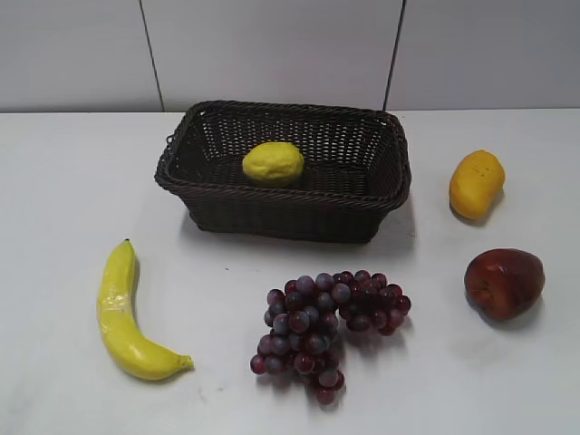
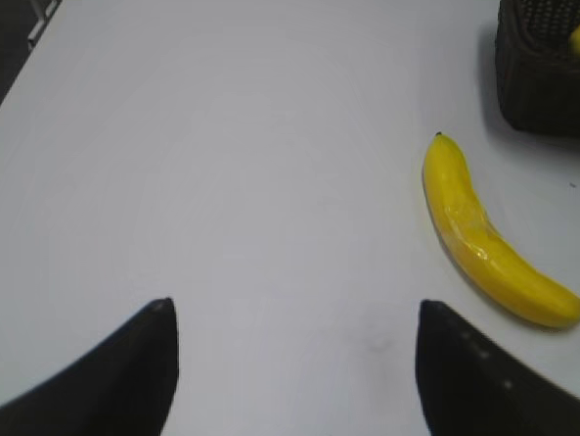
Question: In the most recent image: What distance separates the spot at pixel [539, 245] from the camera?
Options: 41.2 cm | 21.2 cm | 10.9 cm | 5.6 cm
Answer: 41.2 cm

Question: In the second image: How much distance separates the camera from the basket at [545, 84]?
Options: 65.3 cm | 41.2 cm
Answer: 41.2 cm

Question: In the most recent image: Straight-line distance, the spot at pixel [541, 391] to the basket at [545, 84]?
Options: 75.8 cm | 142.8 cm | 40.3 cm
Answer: 40.3 cm

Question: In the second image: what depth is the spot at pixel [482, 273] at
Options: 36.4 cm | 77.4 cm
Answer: 36.4 cm

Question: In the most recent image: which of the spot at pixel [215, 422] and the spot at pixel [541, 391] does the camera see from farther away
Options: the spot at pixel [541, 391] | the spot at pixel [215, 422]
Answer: the spot at pixel [215, 422]

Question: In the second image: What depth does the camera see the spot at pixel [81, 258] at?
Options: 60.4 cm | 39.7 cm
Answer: 39.7 cm

